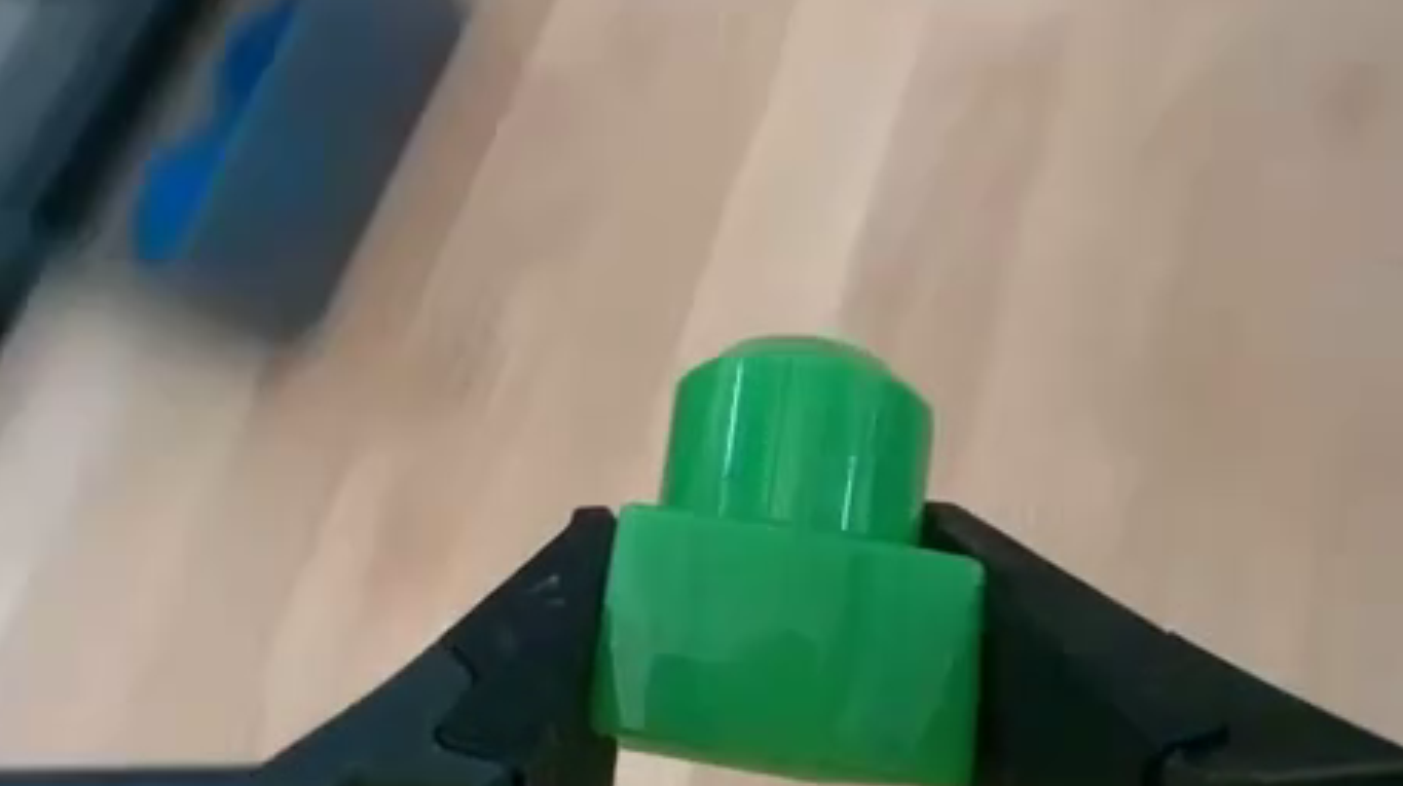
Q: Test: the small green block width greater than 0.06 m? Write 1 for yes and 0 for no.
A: 0
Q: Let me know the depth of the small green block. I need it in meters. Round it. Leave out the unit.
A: 0.08
